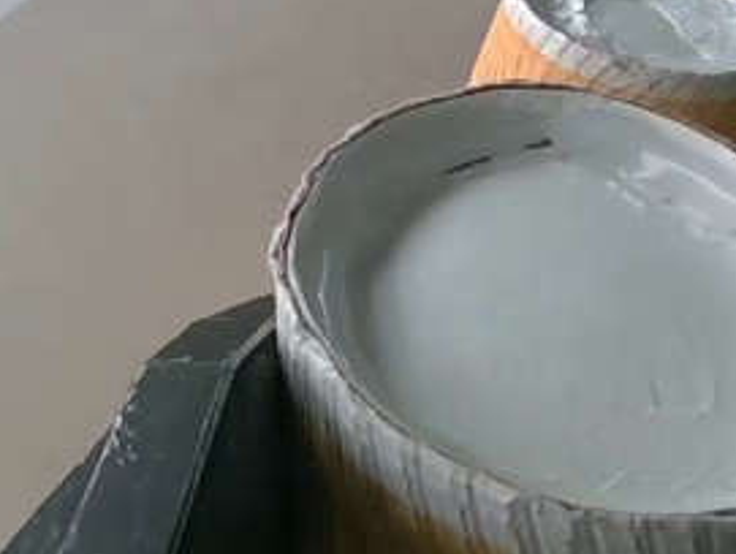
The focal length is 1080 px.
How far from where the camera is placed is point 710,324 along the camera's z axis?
91 millimetres

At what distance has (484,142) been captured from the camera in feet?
0.36

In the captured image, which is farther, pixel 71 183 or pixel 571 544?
pixel 71 183

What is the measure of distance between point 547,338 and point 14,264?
172 mm

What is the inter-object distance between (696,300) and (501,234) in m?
0.02

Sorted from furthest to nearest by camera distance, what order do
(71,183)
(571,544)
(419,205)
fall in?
(71,183) → (419,205) → (571,544)

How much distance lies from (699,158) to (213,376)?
0.182ft

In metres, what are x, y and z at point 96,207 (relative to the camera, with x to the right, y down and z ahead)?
(-0.062, -0.016, 0.256)

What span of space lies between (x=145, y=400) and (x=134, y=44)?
259 millimetres

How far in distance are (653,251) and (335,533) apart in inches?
1.57

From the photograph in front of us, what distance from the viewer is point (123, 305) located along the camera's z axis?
229 millimetres

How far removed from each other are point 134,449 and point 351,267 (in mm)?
27

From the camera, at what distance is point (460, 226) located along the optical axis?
0.10 meters

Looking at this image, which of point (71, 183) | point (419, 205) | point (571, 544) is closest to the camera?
point (571, 544)

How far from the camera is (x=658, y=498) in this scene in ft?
0.24

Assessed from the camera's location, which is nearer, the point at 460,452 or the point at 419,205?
the point at 460,452

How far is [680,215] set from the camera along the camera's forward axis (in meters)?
0.10

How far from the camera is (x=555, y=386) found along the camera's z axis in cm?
8.4

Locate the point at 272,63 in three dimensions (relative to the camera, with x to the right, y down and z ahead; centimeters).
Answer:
(-2.8, -6.4, 32.3)

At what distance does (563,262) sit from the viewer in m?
0.10

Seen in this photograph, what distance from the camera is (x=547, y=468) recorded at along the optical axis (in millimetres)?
77

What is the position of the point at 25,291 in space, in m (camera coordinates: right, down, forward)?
(-0.070, 0.003, 0.229)

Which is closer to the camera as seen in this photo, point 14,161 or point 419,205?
point 419,205
